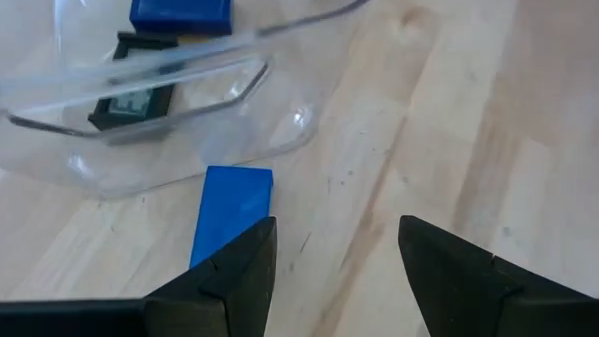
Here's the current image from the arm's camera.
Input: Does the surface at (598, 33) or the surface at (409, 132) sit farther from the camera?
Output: The surface at (598, 33).
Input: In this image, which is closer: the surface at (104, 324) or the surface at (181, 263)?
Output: The surface at (104, 324).
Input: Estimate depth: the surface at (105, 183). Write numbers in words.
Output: Eighteen centimetres.
